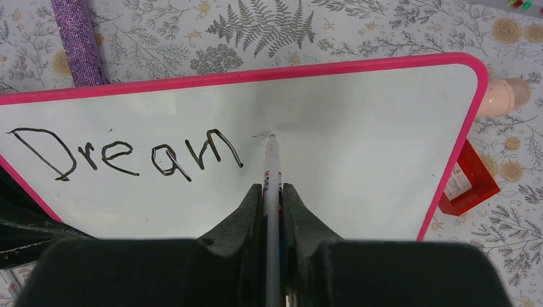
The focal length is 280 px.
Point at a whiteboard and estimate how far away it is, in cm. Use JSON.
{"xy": [366, 118], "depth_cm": 19.1}
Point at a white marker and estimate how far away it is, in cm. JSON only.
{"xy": [272, 166], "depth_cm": 15.4}
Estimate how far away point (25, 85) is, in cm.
40.0
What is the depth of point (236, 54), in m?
0.397
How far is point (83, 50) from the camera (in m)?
0.364
